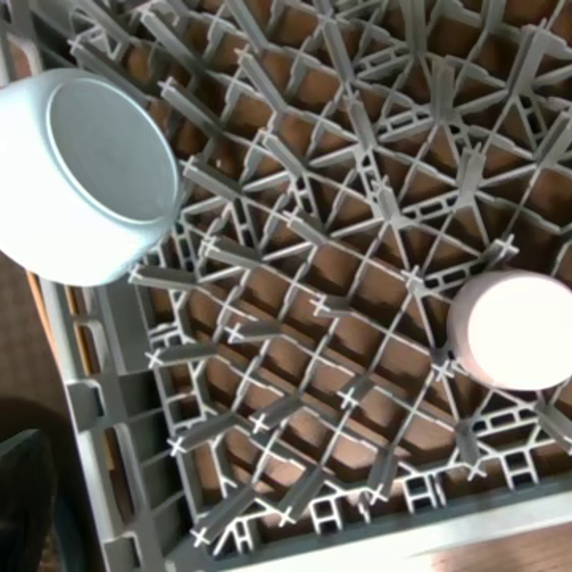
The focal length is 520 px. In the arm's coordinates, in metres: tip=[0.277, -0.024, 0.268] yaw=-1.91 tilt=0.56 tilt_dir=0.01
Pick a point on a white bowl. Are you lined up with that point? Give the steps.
White bowl: pixel (59, 150)
Going straight down, the gripper lands at: (406, 370)
Offset right in the image ≈ -0.149 m
Offset up in the image ≈ 0.109 m
Image right, in the arm's axes = (cos(yaw), sin(yaw)) = (cos(-1.91), sin(-1.91)) = (-0.333, -0.943)
Image up, in the arm's axes = (-sin(yaw), cos(yaw)) = (0.943, -0.333)
Move = offset right × image right + offset up × image up = -0.149 × (-0.333, -0.943) + 0.109 × (0.943, -0.333) = (0.152, 0.104) m
Goal = tip + move = (0.277, -0.024) + (0.152, 0.104) = (0.429, 0.080) m
Length of the move = √(0.152² + 0.104²) = 0.184 m
Lined up (within 0.02 m)? 0.184 ≥ 0.02, so no
